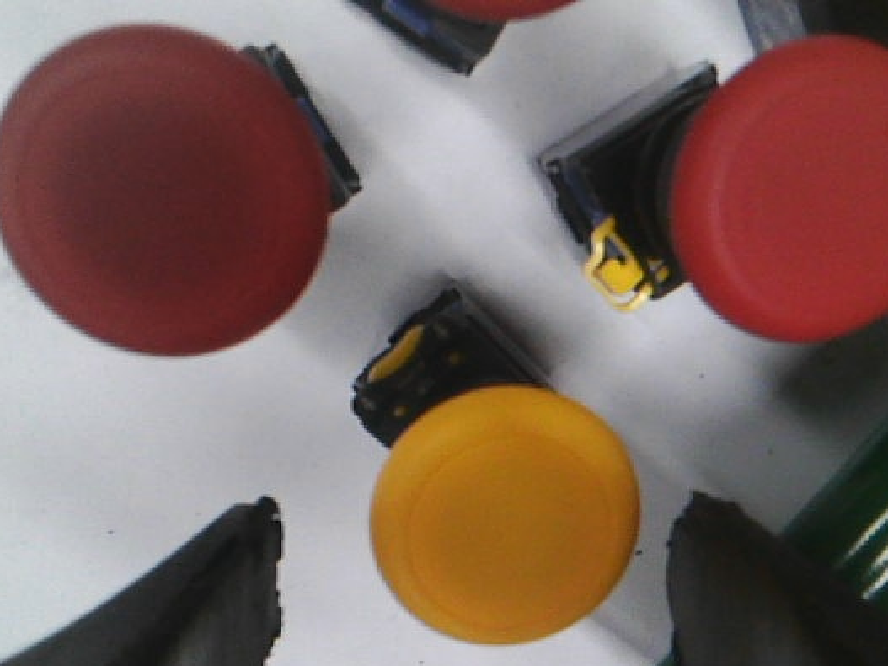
1. Regarding the picture, is the red button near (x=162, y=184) down or up from the yellow cap near (x=506, y=506)?
up
2. which way does the red button need to move to get to the yellow cap near (x=506, y=506)? left or right?
right
3. Does the yellow cap near (x=506, y=506) have a width larger than 90 mm? (yes/no)
no
